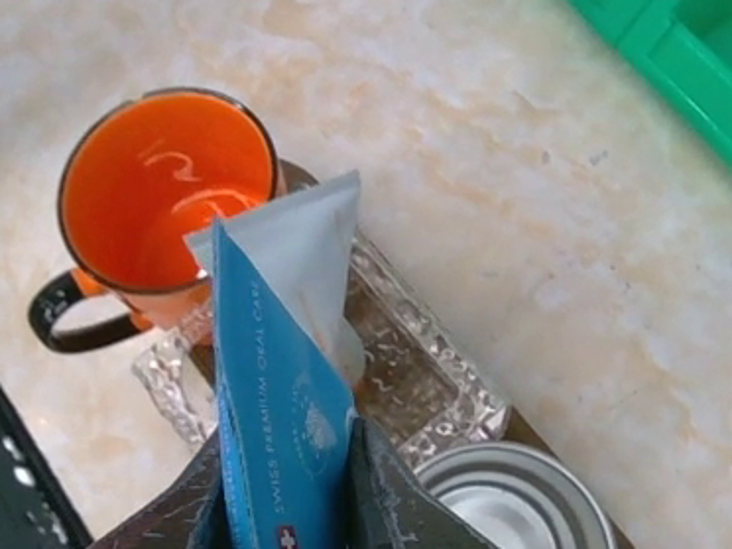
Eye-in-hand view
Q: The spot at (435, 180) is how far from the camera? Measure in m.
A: 0.441 m.
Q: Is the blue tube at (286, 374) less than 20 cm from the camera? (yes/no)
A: Yes.
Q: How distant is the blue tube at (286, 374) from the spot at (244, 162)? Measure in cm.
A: 26.3 cm.
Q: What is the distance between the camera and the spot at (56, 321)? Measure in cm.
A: 32.9 cm.
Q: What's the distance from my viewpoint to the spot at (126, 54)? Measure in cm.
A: 49.1 cm.
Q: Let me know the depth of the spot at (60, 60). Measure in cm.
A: 49.5 cm.
